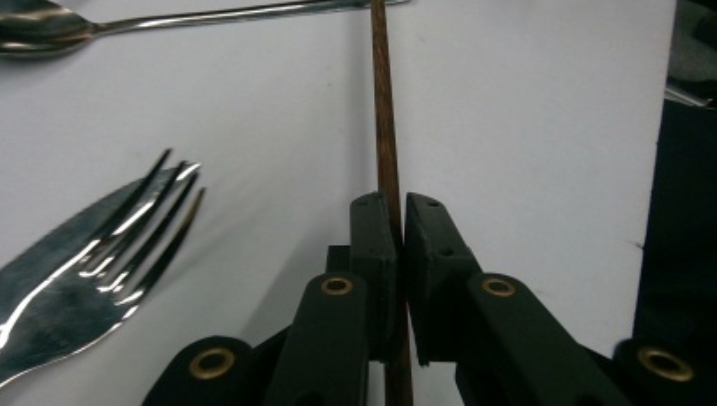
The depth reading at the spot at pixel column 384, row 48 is 15.2 cm.
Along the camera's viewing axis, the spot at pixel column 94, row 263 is 11.1 cm out.
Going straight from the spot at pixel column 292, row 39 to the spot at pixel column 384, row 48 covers 3.9 cm.
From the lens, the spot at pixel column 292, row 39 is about 15.8 cm away.
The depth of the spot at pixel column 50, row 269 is 10.8 cm.
